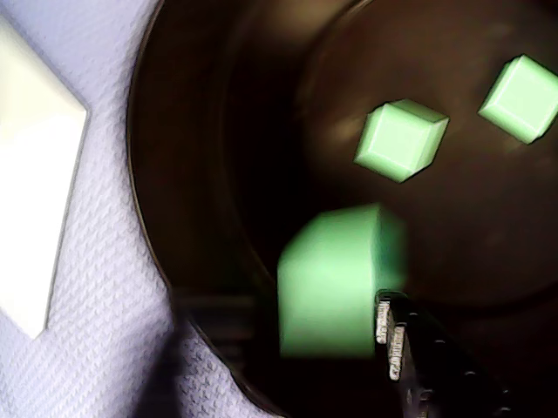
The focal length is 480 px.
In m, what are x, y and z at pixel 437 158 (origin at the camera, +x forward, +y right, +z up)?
(0.178, 0.047, 0.018)

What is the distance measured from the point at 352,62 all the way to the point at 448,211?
0.070m

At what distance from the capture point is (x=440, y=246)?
185 mm

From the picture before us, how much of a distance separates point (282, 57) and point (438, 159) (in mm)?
72

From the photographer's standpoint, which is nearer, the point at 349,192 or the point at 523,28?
the point at 523,28

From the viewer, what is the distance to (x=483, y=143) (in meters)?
0.168

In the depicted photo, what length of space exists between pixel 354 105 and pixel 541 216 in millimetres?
87

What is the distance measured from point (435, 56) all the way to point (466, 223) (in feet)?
0.215

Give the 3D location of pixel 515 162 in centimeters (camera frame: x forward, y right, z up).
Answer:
(16.3, 7.5, 1.6)

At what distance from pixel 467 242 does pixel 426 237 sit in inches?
0.67

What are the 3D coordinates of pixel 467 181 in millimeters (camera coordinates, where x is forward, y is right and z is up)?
(175, 58, 9)

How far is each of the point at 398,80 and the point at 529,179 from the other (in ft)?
0.207

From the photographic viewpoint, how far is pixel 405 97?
0.586 feet

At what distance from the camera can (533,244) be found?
0.544ft

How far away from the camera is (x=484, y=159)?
0.556 ft

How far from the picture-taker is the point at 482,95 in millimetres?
163

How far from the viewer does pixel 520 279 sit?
170 millimetres

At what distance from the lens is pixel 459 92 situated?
0.167 meters

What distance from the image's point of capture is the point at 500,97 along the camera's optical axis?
15.3 centimetres
